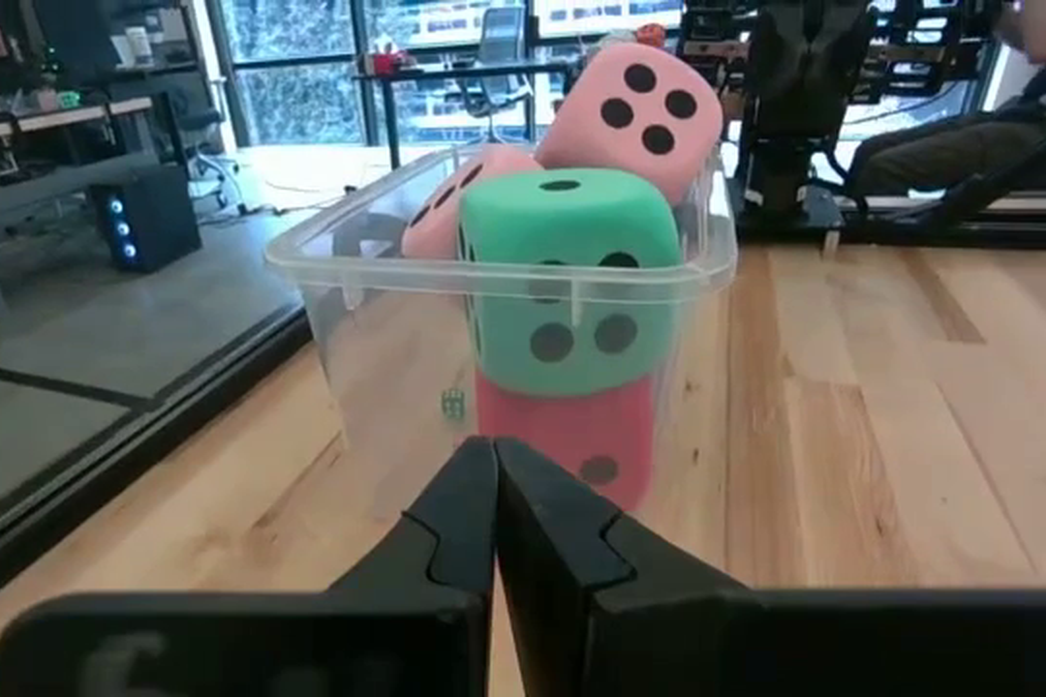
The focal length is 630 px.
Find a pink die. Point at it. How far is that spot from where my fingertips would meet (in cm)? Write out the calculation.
Where the fingertips would meet: at (498, 464), depth ≈ 11.0 cm
Pink die: at (640, 117), depth ≈ 31.9 cm
Ahead = object depth − fingertip depth = 31.9 − 11.0 = 20.9 cm
Right of the fingertips ≈ 9.2 cm
Down from the fingertips ≈ -14.0 cm
Total distance = √(ahead² + right² + down²) = √(20.9² + 9.2² + (-14.0)²) = 26.8 cm
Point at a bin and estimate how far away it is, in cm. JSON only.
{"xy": [394, 306], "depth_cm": 25.5}
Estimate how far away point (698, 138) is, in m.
0.32
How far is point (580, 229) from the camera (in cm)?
23.6
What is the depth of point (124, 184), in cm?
328.6
